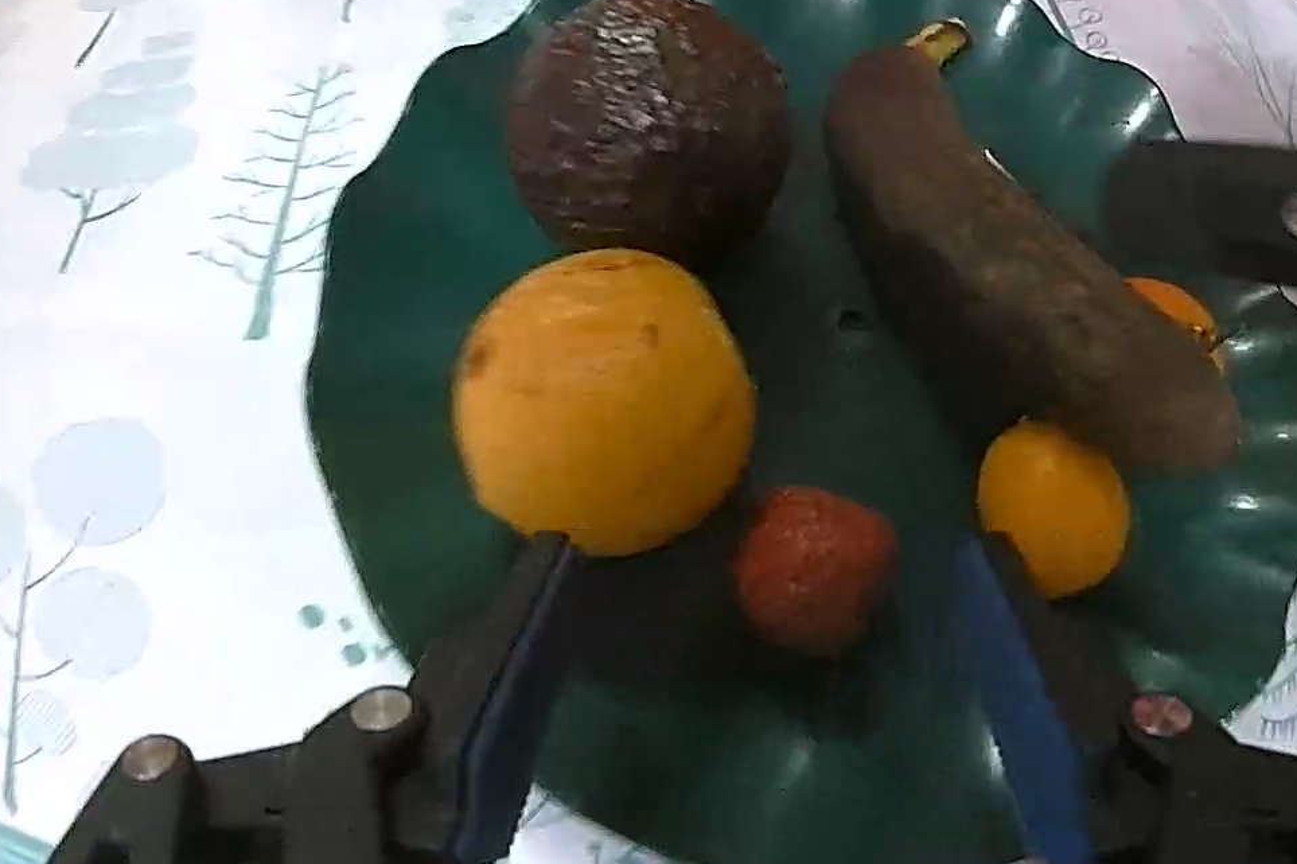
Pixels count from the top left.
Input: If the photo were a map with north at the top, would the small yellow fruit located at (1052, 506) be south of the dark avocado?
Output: Yes.
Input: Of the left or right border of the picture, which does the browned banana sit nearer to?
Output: Right.
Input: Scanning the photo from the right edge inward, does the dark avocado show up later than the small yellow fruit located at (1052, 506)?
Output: Yes.
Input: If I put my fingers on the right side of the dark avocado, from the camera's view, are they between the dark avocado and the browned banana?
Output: Yes.
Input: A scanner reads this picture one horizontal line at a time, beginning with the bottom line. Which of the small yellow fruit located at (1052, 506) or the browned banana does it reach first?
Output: The small yellow fruit.
